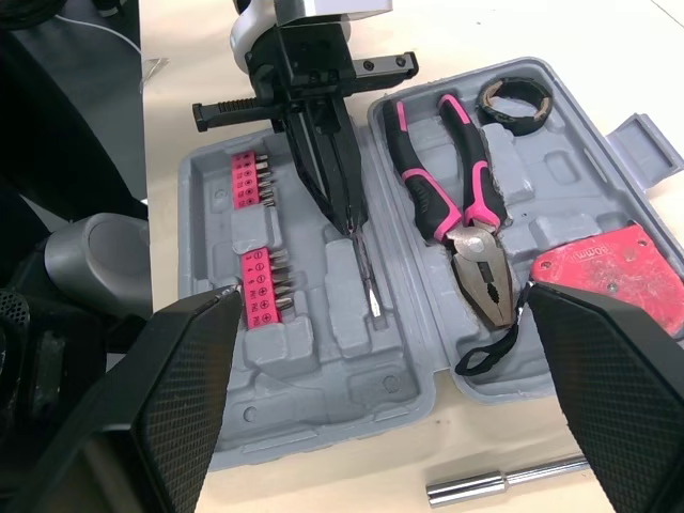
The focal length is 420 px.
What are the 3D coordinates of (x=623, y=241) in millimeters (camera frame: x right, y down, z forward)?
(134, -9, 198)

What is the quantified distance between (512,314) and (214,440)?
15.8 cm

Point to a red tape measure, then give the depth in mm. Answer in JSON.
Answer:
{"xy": [615, 278], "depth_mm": 190}

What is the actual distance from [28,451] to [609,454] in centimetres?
29.4

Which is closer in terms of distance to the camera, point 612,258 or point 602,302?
point 602,302

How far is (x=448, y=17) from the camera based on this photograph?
1.128 ft

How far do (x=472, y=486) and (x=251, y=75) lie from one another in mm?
224

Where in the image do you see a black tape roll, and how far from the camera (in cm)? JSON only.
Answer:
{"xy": [513, 97], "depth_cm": 26.9}

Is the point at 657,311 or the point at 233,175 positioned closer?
the point at 657,311

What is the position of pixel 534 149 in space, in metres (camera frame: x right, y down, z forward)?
(0.114, -0.066, 0.247)

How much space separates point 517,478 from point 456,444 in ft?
0.095

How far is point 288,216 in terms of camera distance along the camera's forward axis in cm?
25.2

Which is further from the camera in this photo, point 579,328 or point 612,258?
point 612,258

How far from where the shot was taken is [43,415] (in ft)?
0.819

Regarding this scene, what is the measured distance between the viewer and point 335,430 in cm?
18.4

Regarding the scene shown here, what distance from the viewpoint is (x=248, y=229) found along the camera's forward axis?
24.0 cm

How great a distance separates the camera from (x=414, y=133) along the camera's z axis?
26.7cm

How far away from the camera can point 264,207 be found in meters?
0.245

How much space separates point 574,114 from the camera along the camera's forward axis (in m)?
0.242
